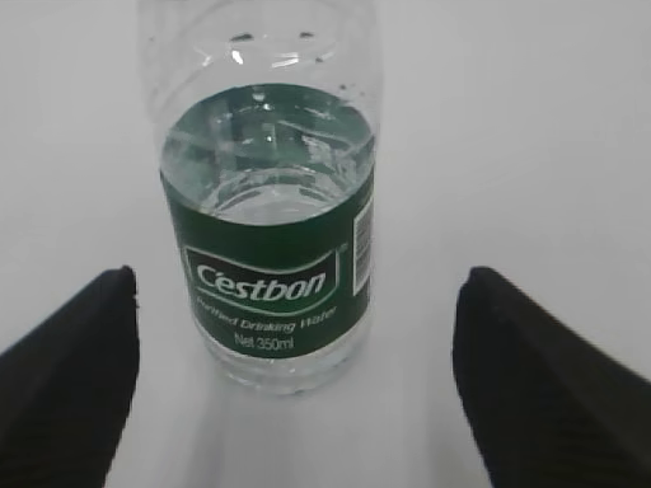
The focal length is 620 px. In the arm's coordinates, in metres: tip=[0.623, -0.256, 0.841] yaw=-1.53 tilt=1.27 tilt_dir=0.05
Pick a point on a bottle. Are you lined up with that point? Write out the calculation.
Bottle: at (265, 261)
Where the gripper would land, going straight down: (302, 472)
Error right in the picture ≈ -0.007 m
Error up in the picture ≈ 0.025 m
Picture right, in the arm's axes = (cos(yaw), sin(yaw)) = (cos(-1.53), sin(-1.53)) = (0.041, -0.999)
Picture up, in the arm's axes = (-sin(yaw), cos(yaw)) = (0.999, 0.041)
Move = error right × picture right + error up × picture up = -0.007 × (0.041, -0.999) + 0.025 × (0.999, 0.041) = (0.025, 0.008) m
Target = tip + move = (0.623, -0.256) + (0.025, 0.008) = (0.648, -0.248) m
Length of the move = √(0.025² + 0.008²) = 0.026 m
Lined up (within 0.02 m)? 0.026 ≥ 0.02, so no
